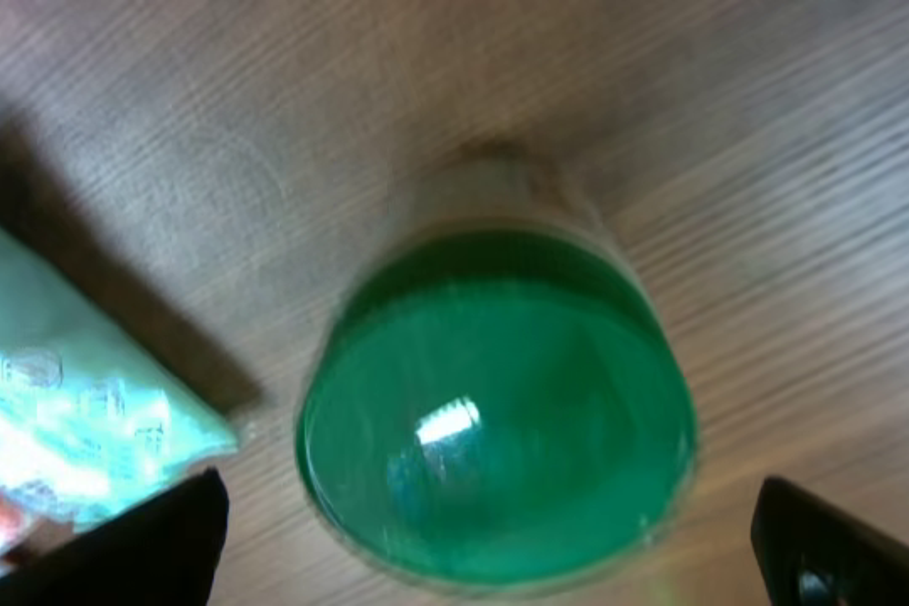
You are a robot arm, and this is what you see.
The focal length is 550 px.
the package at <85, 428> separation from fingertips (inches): 5.2
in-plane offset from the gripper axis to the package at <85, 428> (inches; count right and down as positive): (-4.6, 1.1)
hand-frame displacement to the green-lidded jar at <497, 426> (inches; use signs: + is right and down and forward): (0.1, -0.7, -0.1)
